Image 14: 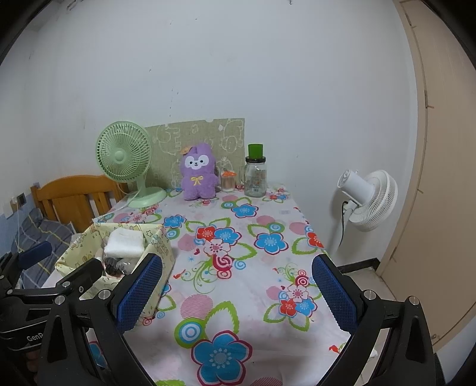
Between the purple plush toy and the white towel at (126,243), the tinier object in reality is the white towel.
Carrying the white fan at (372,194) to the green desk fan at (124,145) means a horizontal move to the left in the frame.
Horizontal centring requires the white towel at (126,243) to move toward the right.
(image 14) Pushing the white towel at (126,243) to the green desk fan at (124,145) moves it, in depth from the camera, farther
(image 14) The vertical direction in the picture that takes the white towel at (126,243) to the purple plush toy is up.
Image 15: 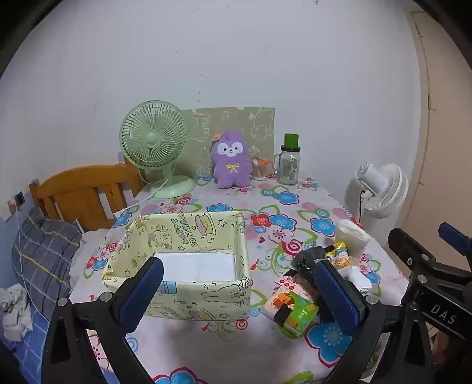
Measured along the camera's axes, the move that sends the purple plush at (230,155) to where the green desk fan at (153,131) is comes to 21.2cm left, 3.1cm up and 18.2cm back.
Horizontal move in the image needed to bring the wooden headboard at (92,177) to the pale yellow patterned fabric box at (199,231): right.
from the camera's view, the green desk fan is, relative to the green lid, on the left.
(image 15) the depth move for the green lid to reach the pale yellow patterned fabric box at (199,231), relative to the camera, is closer
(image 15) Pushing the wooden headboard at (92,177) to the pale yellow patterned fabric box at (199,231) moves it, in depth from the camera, closer
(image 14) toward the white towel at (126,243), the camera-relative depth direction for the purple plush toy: closer
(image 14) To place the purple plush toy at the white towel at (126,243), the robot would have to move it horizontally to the left in the image.
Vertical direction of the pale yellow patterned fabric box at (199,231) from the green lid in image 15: down
